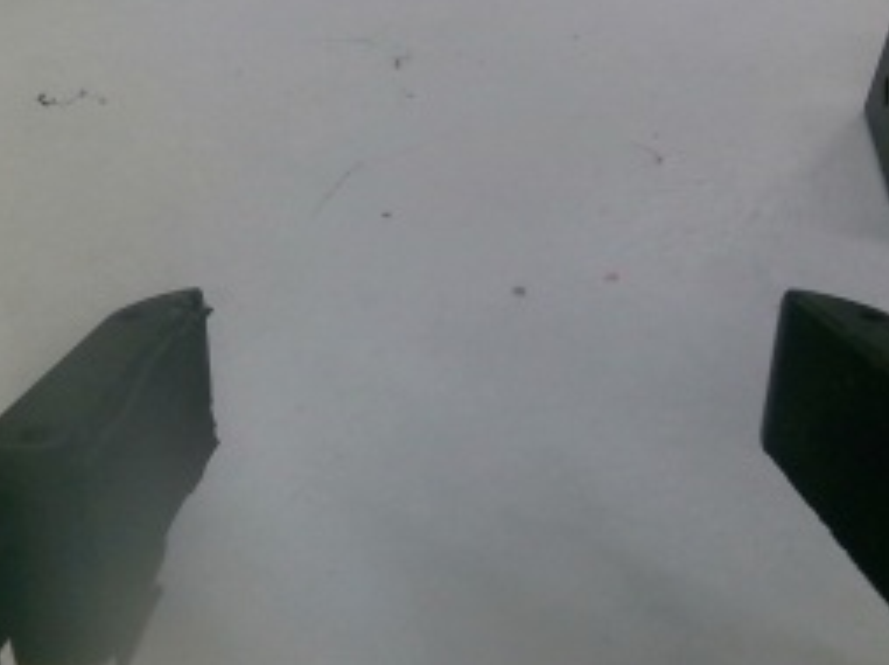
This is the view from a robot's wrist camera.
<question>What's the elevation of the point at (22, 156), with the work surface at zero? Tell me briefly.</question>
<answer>Its height is 0.000 m.</answer>
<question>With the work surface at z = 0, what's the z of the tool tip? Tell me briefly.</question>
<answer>The drop is 0.042 m.</answer>
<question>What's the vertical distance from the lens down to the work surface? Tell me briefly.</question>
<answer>The camera is at 0.124 m.</answer>
